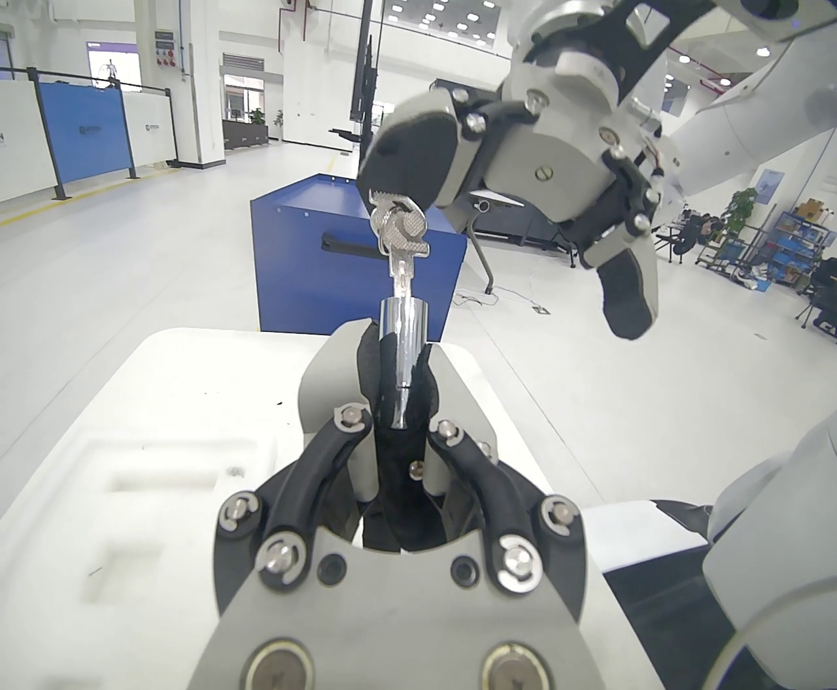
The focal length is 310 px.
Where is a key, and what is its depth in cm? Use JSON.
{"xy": [399, 223], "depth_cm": 12.9}
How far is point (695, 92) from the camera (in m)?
4.720
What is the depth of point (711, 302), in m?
3.729
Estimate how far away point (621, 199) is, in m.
0.136
